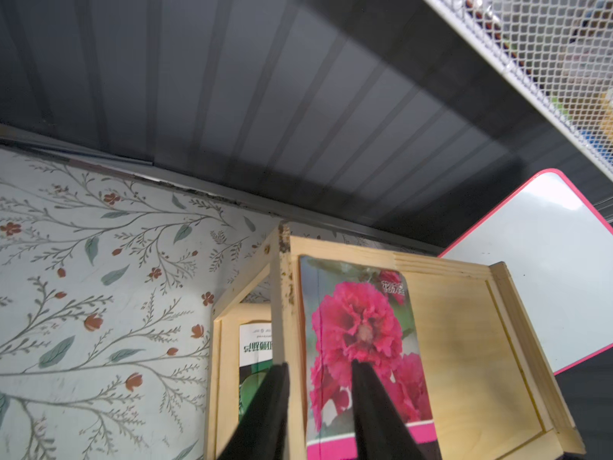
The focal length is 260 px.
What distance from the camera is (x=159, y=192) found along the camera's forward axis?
1.241 ft

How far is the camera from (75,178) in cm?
33.6

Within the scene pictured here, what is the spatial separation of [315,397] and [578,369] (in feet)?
2.470

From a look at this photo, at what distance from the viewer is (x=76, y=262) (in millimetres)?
302

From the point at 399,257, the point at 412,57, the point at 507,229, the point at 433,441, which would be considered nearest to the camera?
the point at 433,441

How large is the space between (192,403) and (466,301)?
32.1cm

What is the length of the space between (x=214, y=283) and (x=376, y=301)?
9.58 inches

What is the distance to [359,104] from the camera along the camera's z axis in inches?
13.17

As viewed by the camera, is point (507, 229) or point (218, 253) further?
point (507, 229)

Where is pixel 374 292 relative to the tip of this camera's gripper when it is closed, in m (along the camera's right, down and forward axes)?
(0.051, -0.003, 0.109)

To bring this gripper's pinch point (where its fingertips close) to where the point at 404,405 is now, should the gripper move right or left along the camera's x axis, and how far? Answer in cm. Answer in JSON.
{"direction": "right", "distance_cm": 6.4}

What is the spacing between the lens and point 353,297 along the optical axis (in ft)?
0.633

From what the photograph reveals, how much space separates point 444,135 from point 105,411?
1.703 ft

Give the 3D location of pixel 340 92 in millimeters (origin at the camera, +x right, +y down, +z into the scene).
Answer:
(43, -161, 320)

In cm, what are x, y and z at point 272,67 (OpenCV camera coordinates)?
(-3.7, -17.1, 29.2)

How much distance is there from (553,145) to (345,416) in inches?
19.81

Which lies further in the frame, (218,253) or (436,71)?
(218,253)

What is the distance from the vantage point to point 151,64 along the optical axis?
286 millimetres

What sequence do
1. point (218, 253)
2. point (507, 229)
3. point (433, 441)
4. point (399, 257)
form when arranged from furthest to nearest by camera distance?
point (507, 229) → point (218, 253) → point (399, 257) → point (433, 441)

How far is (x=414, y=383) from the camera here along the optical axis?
18.7 cm

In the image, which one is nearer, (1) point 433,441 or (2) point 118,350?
(1) point 433,441

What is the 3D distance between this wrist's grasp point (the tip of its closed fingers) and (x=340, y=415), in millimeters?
83

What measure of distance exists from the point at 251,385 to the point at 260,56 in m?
0.352

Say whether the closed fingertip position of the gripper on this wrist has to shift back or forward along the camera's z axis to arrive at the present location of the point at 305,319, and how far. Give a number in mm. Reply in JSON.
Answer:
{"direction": "forward", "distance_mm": 73}

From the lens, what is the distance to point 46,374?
0.840 ft

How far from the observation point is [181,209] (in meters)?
0.384

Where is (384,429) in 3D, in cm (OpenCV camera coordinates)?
(1.9, 4.5, 6.2)
